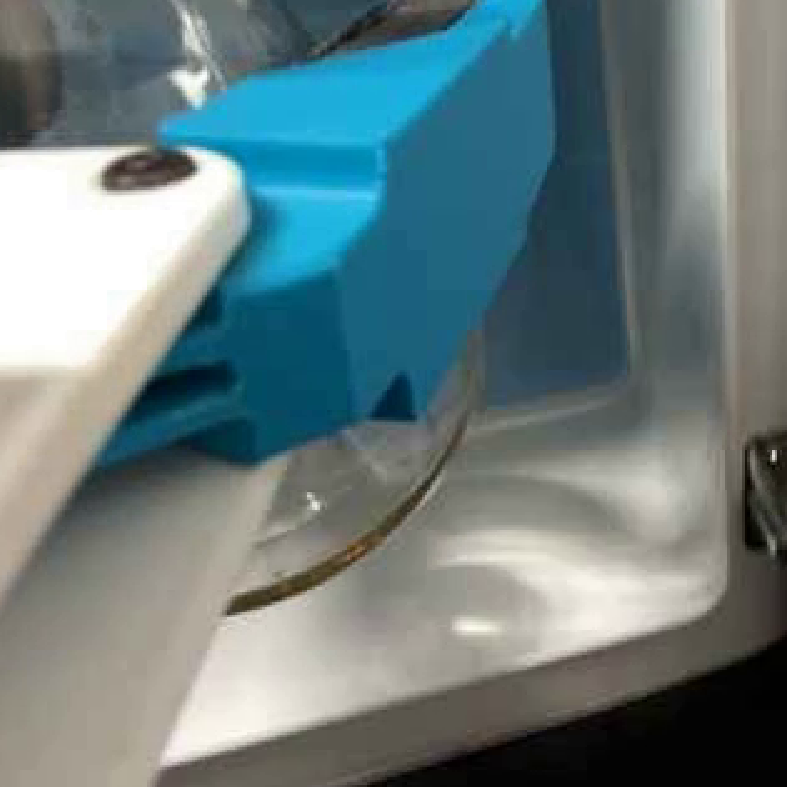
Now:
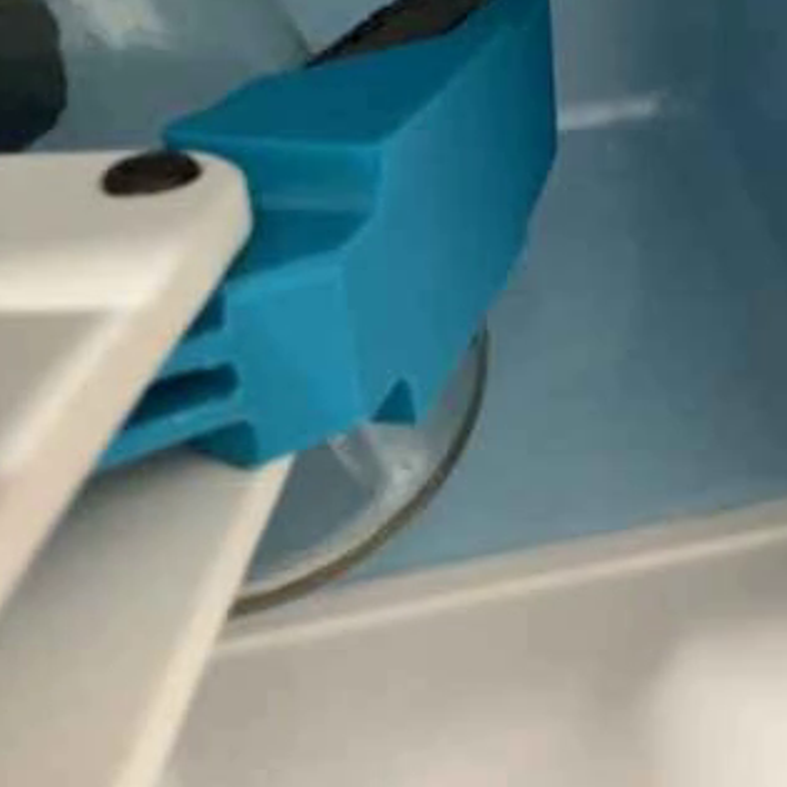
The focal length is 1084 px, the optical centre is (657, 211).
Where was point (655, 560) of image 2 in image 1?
[477, 433]
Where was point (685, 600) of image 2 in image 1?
[495, 454]
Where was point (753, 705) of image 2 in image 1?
[534, 505]
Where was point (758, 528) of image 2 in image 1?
[547, 412]
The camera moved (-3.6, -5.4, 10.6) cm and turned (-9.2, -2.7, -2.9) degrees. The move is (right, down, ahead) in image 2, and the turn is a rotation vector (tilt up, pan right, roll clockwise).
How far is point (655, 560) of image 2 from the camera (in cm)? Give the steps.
Same point in image 1: (477, 433)
Lens distortion: small
With the camera's turn undone = (477, 433) rotated by (9.2, 2.7, 2.9) degrees = (526, 247)
Shift in y = 247 − 560 = -313 px
Pixels from centre = 247 − 211 = 36 px
Depth = (focal length × move down − pixels from centre × move ahead) / shift = (1084 × (-5.4) − 36 × 10.6) / (-313) = (-5853.6 − 381.6) / (-313) = -6235.2 / (-313) = 19.9 cm
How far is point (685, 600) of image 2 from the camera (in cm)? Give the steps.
Same point in image 1: (495, 454)
Lens distortion: small
With the camera's turn undone = (495, 454) rotated by (9.2, 2.7, 2.9) degrees = (543, 268)
Shift in y = 268 − 600 = -332 px
Pixels from centre = 268 − 211 = 57 px
Depth = (focal length × move down − pixels from centre × move ahead) / shift = (1084 × (-5.4) − 57 × 10.6) / (-332) = (-5853.6 − 604.2) / (-332) = -6457.8 / (-332) = 19.5 cm
